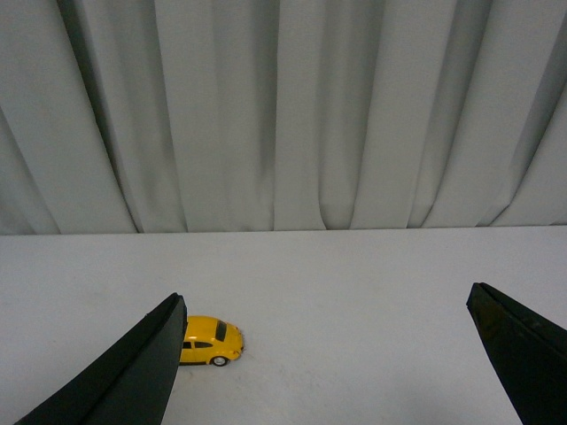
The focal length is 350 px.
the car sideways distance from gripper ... Left: 3 inches
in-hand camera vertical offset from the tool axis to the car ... Down: 9 inches
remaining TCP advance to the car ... 7 inches
